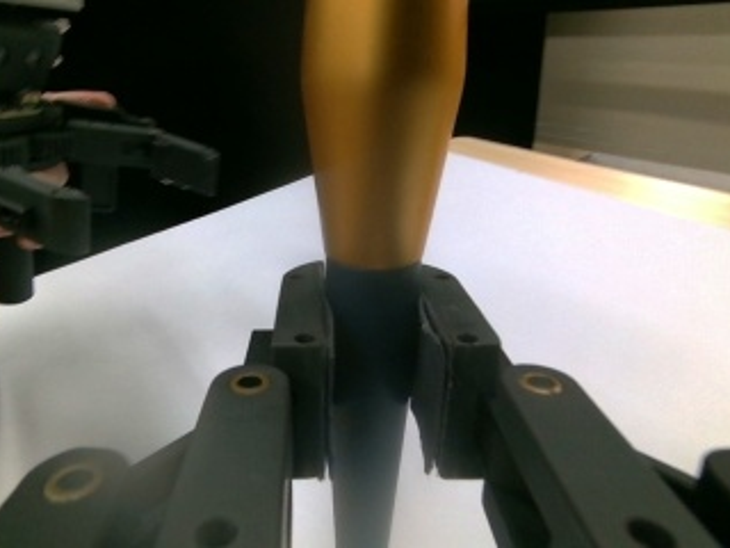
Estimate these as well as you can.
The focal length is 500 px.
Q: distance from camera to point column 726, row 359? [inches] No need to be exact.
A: approximately 11 in
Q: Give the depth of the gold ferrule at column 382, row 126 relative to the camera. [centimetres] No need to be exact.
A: approximately 6 cm
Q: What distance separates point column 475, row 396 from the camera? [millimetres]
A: approximately 73 mm
